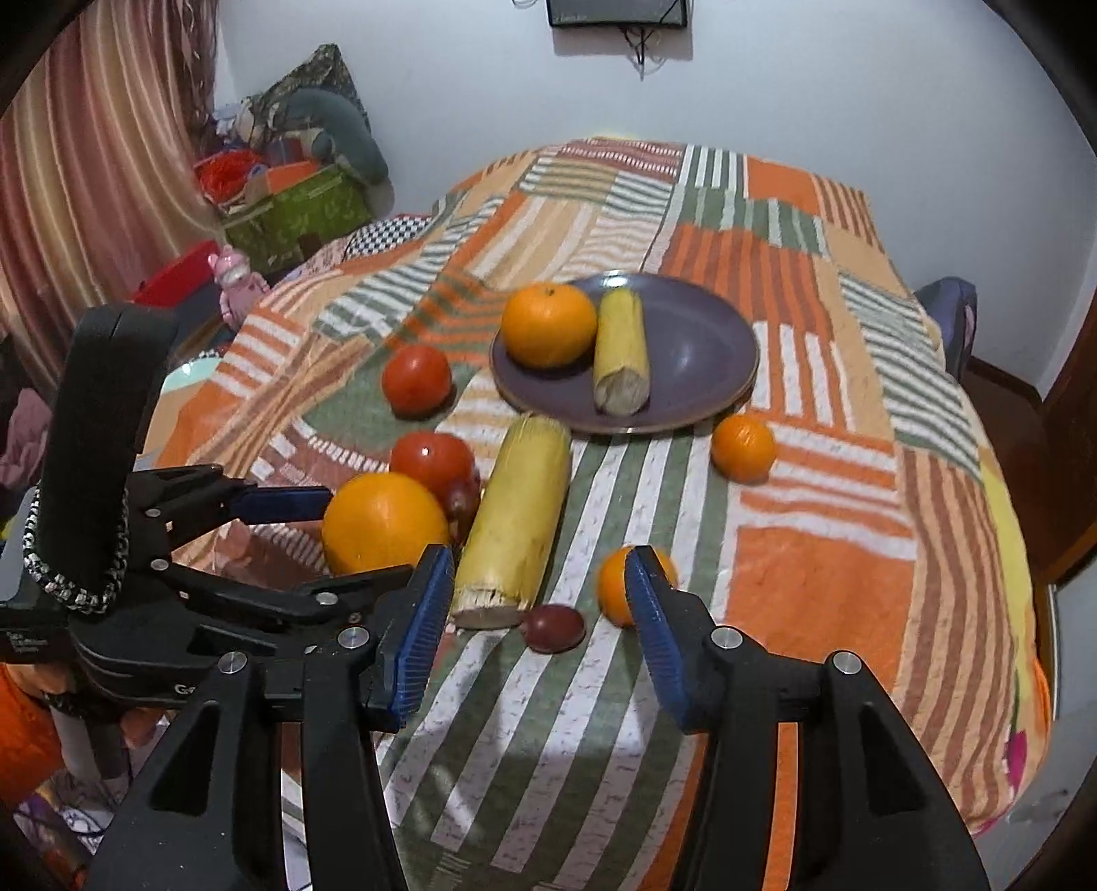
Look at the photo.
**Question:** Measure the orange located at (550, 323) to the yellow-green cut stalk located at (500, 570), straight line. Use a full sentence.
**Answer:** In the real scene, the orange located at (550, 323) and the yellow-green cut stalk located at (500, 570) are separated by 17cm, point to point.

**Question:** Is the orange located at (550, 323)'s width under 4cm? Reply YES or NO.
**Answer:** NO

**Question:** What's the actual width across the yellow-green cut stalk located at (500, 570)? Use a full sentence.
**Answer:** The yellow-green cut stalk located at (500, 570) has a width of 4cm.

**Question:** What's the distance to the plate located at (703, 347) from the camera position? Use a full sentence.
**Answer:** The depth of the plate located at (703, 347) is 28cm.

